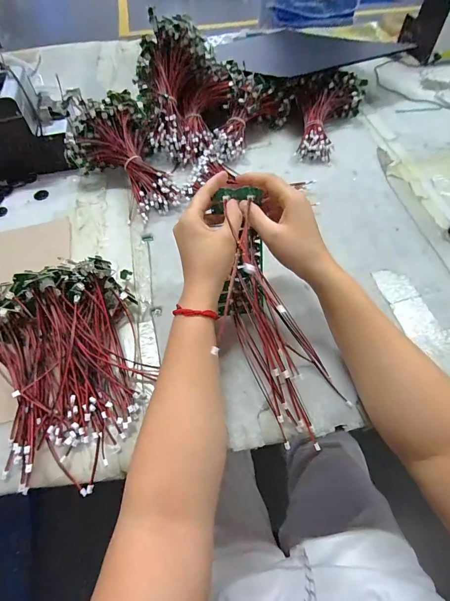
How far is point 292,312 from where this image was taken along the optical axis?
0.452m

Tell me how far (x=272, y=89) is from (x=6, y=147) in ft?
1.683

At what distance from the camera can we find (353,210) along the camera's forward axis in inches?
22.20

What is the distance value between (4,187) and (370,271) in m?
0.653

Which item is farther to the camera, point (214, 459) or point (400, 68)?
point (400, 68)

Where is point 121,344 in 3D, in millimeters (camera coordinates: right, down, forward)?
(-132, 57, 411)

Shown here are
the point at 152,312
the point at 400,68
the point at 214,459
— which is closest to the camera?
the point at 214,459

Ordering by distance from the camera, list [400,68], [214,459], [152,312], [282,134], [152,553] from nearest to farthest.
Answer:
1. [152,553]
2. [214,459]
3. [152,312]
4. [282,134]
5. [400,68]

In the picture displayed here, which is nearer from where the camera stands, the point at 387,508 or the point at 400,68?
the point at 387,508

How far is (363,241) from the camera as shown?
0.530 metres

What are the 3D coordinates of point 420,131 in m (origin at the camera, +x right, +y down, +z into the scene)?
(0.417, -0.361, 0.684)

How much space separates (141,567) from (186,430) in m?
0.104

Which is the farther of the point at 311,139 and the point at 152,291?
the point at 311,139

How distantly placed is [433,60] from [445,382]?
916 mm

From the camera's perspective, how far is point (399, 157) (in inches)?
25.20

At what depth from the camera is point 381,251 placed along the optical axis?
518 millimetres

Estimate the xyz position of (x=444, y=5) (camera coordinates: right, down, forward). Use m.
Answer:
(0.512, -0.687, 0.747)

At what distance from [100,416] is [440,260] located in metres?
0.536

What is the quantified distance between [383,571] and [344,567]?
0.058m

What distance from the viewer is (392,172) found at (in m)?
0.610

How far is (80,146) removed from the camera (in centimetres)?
54.7

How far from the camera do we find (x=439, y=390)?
318 millimetres

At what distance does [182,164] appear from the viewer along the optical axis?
2.028 ft
